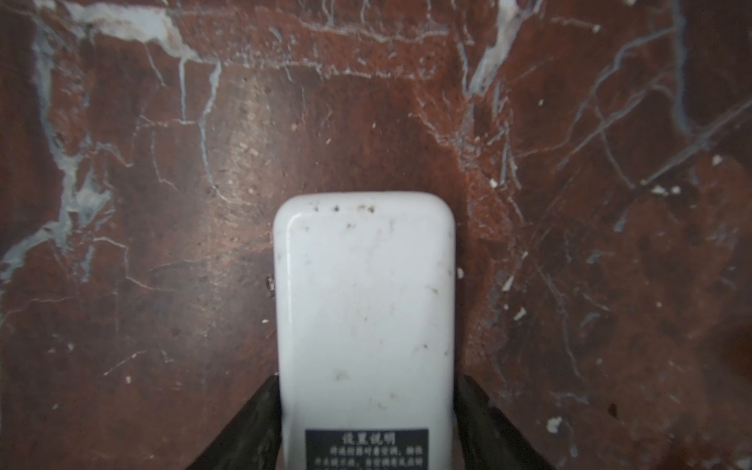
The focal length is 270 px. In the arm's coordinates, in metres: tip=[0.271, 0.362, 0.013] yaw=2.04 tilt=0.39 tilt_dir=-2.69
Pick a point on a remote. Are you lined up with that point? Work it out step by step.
Remote: pixel (364, 292)
Going straight down, the gripper lands at: (363, 388)
Gap right in the image ≈ 0.001 m
Gap up in the image ≈ 0.037 m
Image right, in the arm's axes = (cos(yaw), sin(yaw)) = (cos(2.04), sin(2.04)) = (-0.452, 0.892)
Image up, in the arm's axes = (-sin(yaw), cos(yaw)) = (-0.892, -0.452)
Move = gap right · image right + gap up · image up = 0.001 · (-0.452, 0.892) + 0.037 · (-0.892, -0.452) = (-0.033, -0.016) m
New position = tip + move = (0.271, 0.362) + (-0.033, -0.016) = (0.238, 0.346) m
Length of the move = √((-0.033)² + (-0.016)²) = 0.037 m
Lined up (within 0.02 m)? 0.037 ≥ 0.02, so no
